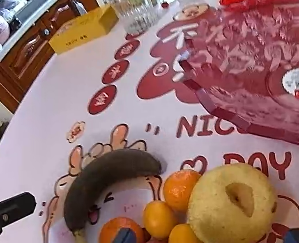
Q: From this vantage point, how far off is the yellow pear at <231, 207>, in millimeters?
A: 157 millimeters.
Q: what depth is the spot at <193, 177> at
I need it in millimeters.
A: 217 millimeters.
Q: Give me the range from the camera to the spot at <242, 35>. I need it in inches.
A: 12.4 inches.
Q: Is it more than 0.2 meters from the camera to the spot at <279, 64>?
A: Yes.
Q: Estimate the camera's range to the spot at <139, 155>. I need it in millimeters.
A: 272 millimeters.
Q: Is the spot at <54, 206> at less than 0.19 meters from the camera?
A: No.
